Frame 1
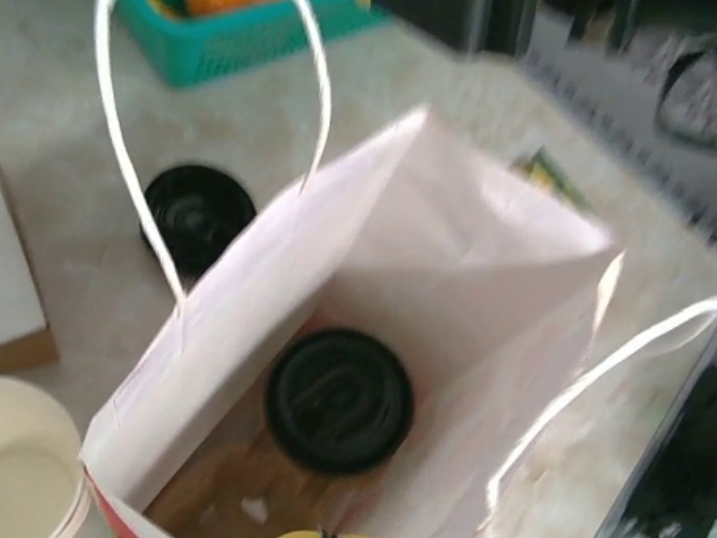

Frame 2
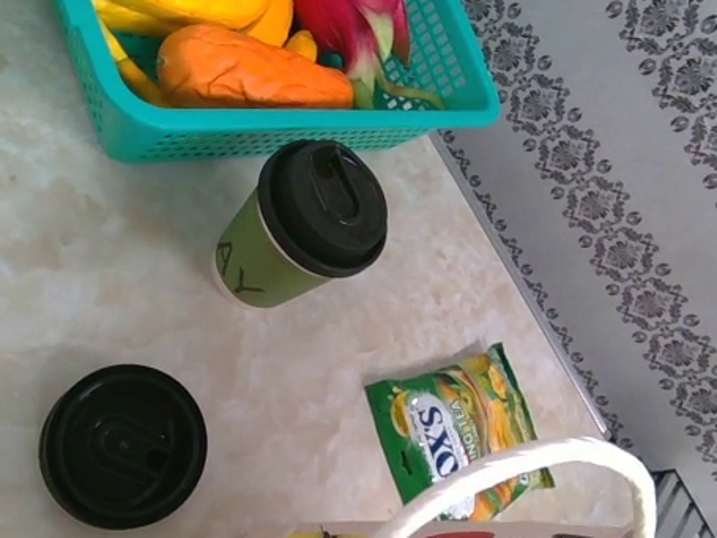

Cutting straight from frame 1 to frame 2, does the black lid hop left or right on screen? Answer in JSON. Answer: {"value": "left"}
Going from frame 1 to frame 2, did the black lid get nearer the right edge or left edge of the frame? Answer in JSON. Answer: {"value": "left edge"}
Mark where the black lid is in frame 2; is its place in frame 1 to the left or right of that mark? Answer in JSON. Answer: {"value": "right"}
